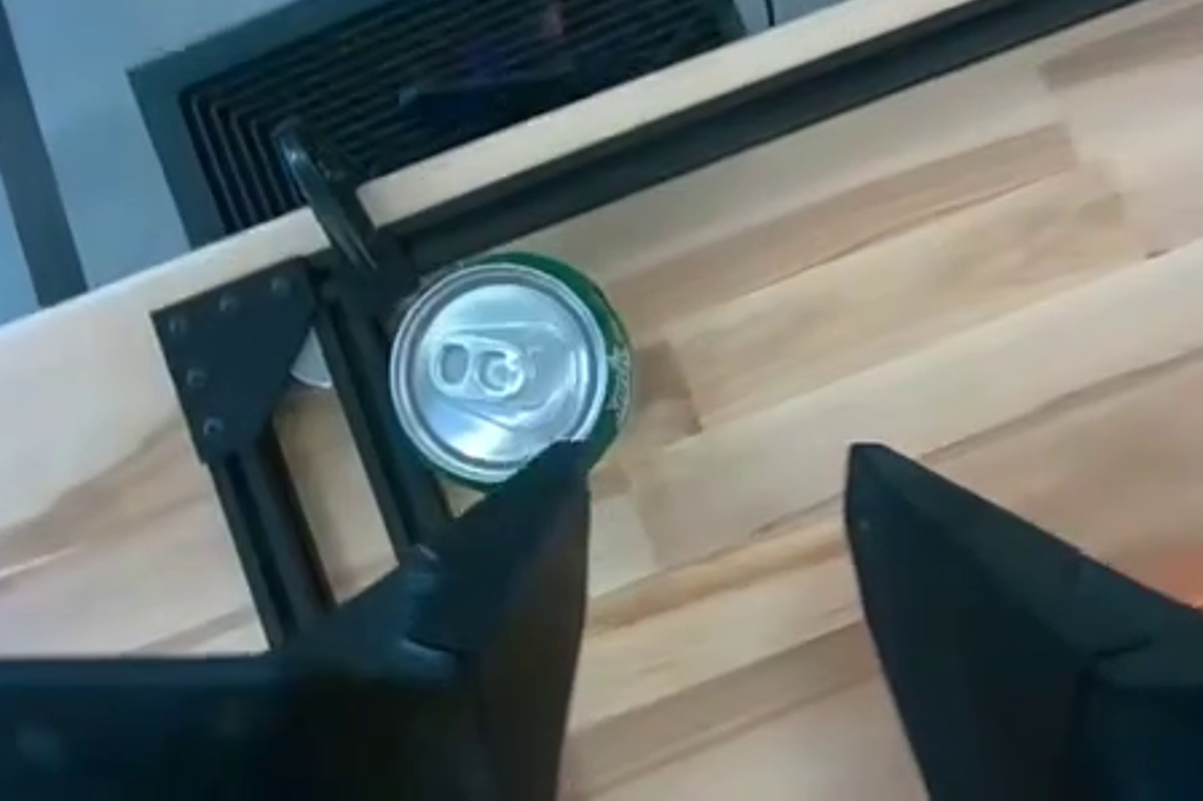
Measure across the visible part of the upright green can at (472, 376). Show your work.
Actual span ~ 5.7 cm
Edges: (395, 408), (608, 321)
Span in the image = sqrt((608 - 395)**2 + (408 - 321)**2) = 230 px
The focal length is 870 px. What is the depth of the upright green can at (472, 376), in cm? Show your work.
Distance = focal length * actual span / span in the image = 870 * 5.7 / 230 = 21.6 cm
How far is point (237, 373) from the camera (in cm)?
31.4
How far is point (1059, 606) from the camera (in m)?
0.065
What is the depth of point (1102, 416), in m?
0.328
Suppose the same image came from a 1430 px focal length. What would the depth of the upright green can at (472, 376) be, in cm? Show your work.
Distance = focal length * actual span / span in the image = 1430 * 5.7 / 230 = 35.4 cm
